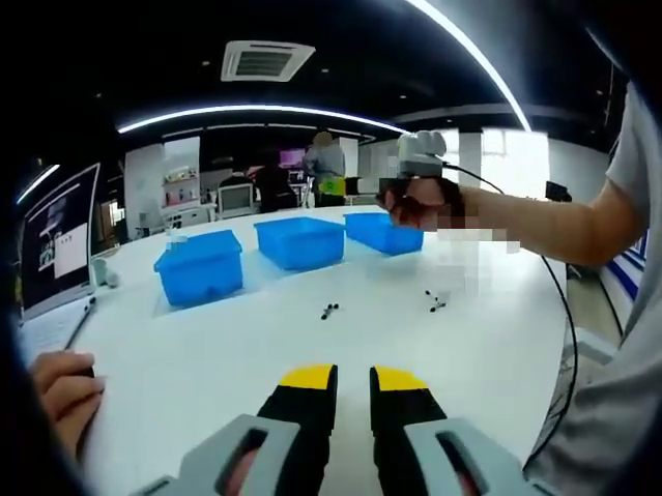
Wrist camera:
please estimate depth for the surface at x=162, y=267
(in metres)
0.201 m
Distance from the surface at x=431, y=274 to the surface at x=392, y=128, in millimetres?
5068 mm
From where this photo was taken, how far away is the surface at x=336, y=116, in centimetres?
390.5 cm
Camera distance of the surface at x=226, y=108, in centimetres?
283.2 cm
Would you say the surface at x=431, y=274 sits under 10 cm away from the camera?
No
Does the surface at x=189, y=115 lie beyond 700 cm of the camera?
No
